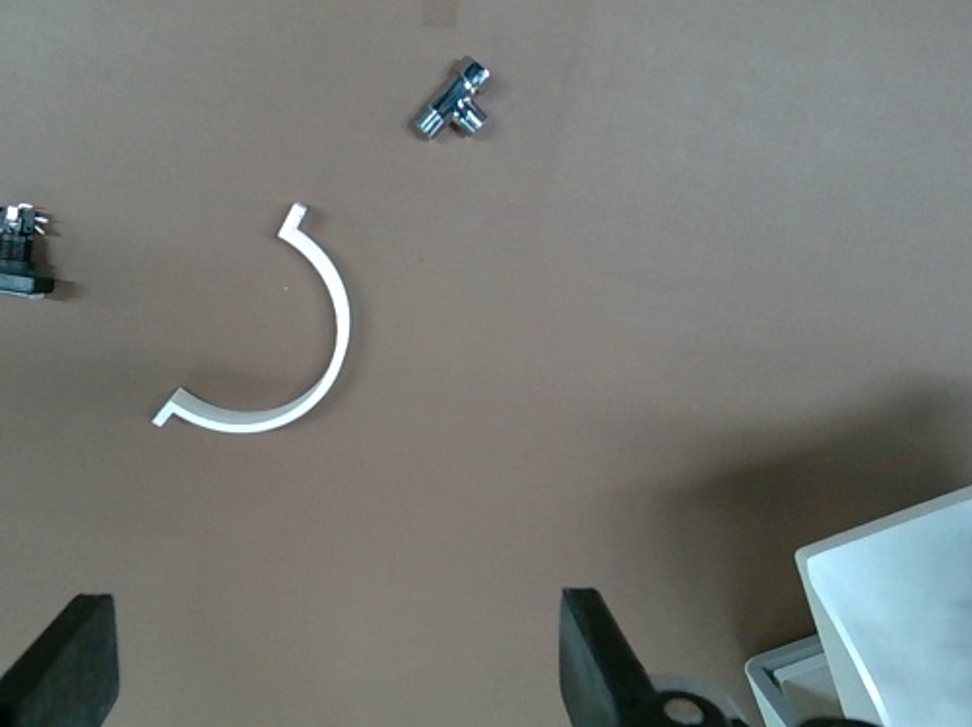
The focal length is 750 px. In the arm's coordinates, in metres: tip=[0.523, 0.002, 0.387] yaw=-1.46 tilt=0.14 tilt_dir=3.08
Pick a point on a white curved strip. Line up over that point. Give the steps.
White curved strip: at (321, 388)
Spot straight below the gripper: (388, 287)
Gap right in the image ≈ -0.051 m
Gap up in the image ≈ -0.073 m
Image right, in the arm's axes = (cos(yaw), sin(yaw)) = (cos(-1.46), sin(-1.46)) = (0.111, -0.994)
Image up, in the arm's axes = (-sin(yaw), cos(yaw)) = (0.994, 0.111)
Move = gap right · image right + gap up · image up = -0.051 · (0.111, -0.994) + (-0.073) · (0.994, 0.111) = (-0.078, 0.043) m
Goal = tip + move = (0.523, 0.002) + (-0.078, 0.043) = (0.445, 0.045) m
Distance to move = √((-0.078)² + 0.043²) = 0.089 m
Lined up before the move (within 0.02 m)? 0.089 ≥ 0.02, so no
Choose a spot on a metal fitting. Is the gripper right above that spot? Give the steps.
Metal fitting: at (453, 103)
Spot straight below the gripper: (388, 287)
Gap right in the image ≈ 0.048 m
Gap up in the image ≈ 0.129 m
Image right, in the arm's axes = (cos(yaw), sin(yaw)) = (cos(-1.46), sin(-1.46)) = (0.111, -0.994)
Image up, in the arm's axes = (-sin(yaw), cos(yaw)) = (0.994, 0.111)
Move = gap right · image right + gap up · image up = 0.048 · (0.111, -0.994) + 0.129 · (0.994, 0.111) = (0.134, -0.033) m
Goal = tip + move = (0.523, 0.002) + (0.134, -0.033) = (0.657, -0.031) m
Distance to move = √(0.134² + (-0.033)²) = 0.138 m
Lined up (within 0.02 m)? 0.138 ≥ 0.02, so no
